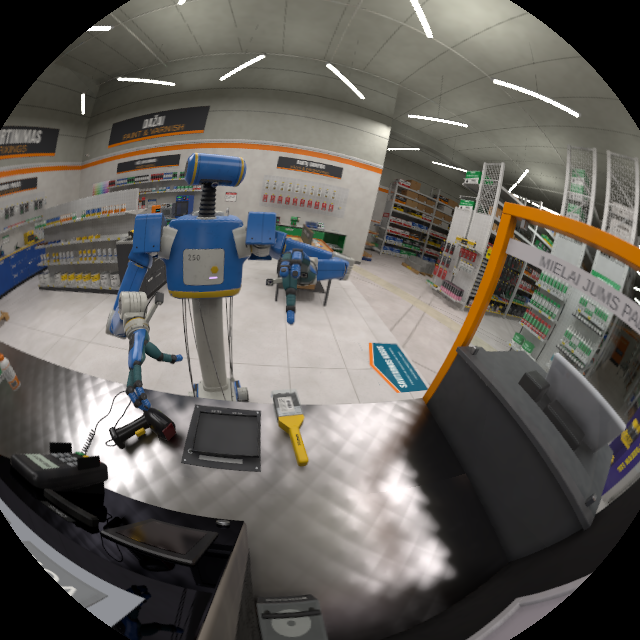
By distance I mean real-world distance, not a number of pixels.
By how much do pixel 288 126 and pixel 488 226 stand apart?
5685 millimetres

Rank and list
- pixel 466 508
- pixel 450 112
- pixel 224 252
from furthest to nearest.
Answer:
pixel 450 112 > pixel 224 252 > pixel 466 508

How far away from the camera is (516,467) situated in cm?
31.6

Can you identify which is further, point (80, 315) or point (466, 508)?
point (80, 315)

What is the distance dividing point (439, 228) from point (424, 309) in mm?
8337

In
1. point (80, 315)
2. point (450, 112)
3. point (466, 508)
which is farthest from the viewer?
point (450, 112)

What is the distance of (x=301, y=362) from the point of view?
2222 millimetres

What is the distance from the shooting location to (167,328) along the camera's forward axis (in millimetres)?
2204

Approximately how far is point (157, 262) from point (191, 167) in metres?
3.018

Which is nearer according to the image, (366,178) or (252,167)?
(252,167)

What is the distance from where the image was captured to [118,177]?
3842mm

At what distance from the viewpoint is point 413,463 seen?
0.507 m

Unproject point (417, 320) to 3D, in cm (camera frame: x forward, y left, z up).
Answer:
(375.9, -174.6, -0.9)

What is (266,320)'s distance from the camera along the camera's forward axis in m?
2.809

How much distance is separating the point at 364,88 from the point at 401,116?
3298 mm

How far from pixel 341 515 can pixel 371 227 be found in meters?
10.635

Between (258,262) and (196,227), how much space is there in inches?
181.63

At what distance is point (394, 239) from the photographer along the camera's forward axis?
30.927ft

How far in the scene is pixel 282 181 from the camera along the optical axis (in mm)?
5181

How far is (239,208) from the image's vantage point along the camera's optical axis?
5.357 m

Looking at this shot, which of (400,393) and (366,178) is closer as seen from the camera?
(400,393)

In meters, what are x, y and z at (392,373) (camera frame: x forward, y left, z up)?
(2.314, -0.791, -0.584)

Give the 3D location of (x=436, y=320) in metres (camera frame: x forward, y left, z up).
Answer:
(3.962, -2.267, -0.010)
